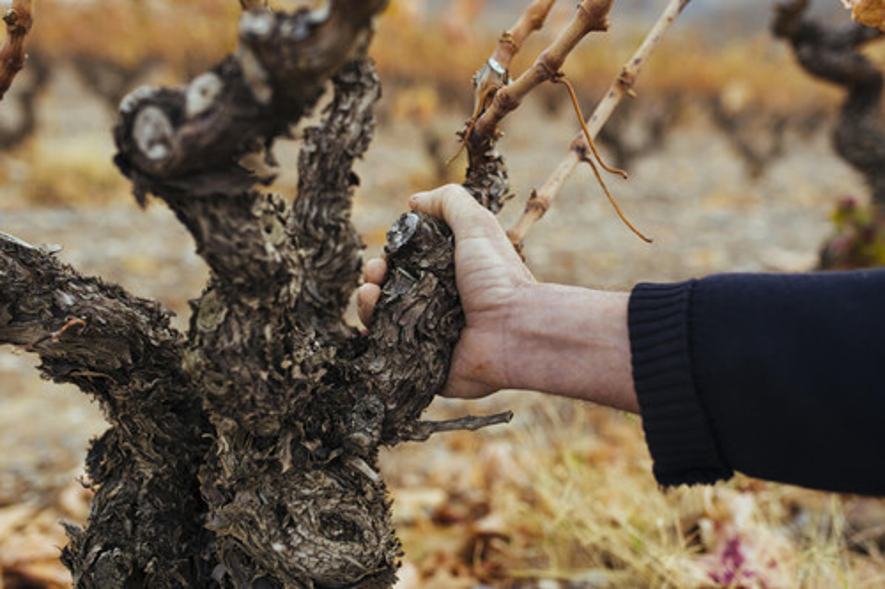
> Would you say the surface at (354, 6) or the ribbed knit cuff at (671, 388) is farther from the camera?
The ribbed knit cuff at (671, 388).
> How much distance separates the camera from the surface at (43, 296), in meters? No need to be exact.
0.53 m.
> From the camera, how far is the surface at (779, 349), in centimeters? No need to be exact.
50 cm.
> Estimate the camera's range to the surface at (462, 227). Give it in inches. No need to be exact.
24 in.
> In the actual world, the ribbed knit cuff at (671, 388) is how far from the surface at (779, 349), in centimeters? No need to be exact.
6 cm.
